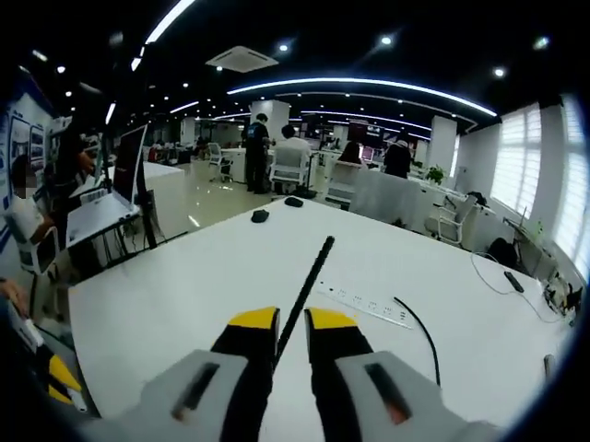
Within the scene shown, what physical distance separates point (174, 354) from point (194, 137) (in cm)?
619.3

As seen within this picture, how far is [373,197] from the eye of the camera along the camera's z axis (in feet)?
3.945

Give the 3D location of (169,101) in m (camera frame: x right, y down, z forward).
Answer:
(-3.905, -3.778, 4.218)

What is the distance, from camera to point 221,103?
4.833 m

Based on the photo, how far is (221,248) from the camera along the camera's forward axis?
59.3 cm

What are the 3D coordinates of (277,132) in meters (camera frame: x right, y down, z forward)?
(-0.503, -2.692, 5.296)

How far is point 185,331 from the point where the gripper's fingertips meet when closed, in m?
0.321

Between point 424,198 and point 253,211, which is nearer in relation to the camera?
point 253,211

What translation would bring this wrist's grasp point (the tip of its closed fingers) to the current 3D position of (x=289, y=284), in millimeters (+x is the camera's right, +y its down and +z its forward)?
(-19, 94, 349)

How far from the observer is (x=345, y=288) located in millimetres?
475

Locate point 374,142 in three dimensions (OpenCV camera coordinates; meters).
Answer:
(1.271, -1.292, 2.731)

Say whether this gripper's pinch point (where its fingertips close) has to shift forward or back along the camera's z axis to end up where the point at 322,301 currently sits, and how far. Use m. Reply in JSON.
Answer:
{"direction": "forward", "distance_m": 0.306}

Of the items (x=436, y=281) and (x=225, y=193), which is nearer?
(x=436, y=281)

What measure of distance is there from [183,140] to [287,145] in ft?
14.076

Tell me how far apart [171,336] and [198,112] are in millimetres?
6333

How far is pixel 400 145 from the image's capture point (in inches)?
81.65

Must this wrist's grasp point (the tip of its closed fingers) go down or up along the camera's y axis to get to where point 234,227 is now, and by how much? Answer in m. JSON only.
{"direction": "up", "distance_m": 0.044}

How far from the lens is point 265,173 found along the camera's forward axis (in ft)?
12.016

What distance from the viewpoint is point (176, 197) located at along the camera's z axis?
1921 mm

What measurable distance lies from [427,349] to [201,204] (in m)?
3.355

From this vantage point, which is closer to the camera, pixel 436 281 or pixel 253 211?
pixel 436 281

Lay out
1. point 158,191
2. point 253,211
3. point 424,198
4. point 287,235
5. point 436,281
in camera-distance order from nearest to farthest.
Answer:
point 436,281 → point 287,235 → point 253,211 → point 158,191 → point 424,198

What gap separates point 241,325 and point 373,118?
596.9 cm

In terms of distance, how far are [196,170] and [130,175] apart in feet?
16.825

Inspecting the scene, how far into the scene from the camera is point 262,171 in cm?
359.3

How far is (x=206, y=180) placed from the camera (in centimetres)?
436.0

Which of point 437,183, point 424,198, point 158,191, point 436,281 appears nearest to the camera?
point 436,281
